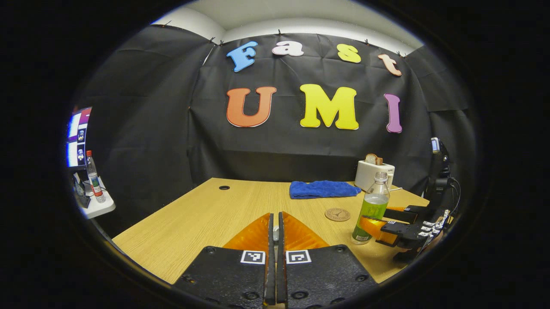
What's the distance to the coaster located at x=337, y=214 from the camera position? (in metres)
About 0.377 m
Say how far the spot at pixel x=270, y=201 is from the coaster located at x=337, y=214. (in metres)
About 0.250 m
Let me check the distance from the spot at pixel x=330, y=203 to the spot at pixel x=371, y=157. (in metres)
About 0.330 m
Depth check: is the spot at pixel x=371, y=157 in front of the spot at pixel x=330, y=203 from the camera's point of view?
No
From the camera's point of view, which is nearer: the spot at pixel x=270, y=201 or the spot at pixel x=218, y=139?
The spot at pixel x=270, y=201
